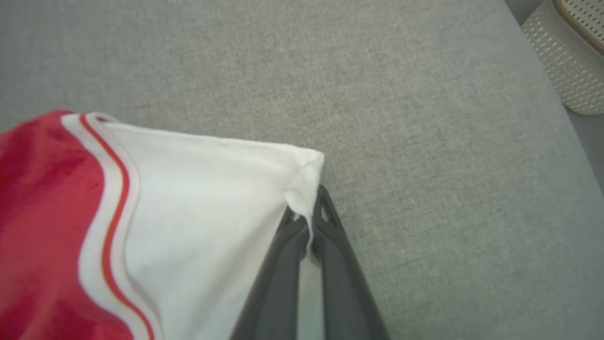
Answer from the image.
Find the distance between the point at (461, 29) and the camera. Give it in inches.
5.3 in.

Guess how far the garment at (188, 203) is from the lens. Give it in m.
0.111 m.

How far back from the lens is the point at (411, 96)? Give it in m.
0.122 m.

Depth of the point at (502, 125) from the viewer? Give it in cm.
11.8 cm.

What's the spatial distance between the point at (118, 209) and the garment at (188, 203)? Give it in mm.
34 mm.

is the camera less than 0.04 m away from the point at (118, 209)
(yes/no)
No.

